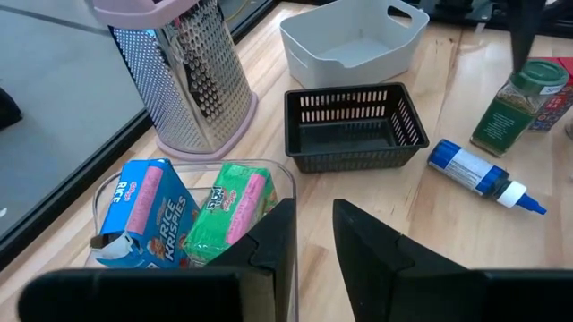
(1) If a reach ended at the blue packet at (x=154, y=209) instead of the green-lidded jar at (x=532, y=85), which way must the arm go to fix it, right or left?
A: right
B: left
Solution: A
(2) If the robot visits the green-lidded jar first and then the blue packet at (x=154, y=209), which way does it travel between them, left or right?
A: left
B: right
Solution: A
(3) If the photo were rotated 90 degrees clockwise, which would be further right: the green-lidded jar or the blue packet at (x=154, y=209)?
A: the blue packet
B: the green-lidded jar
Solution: B
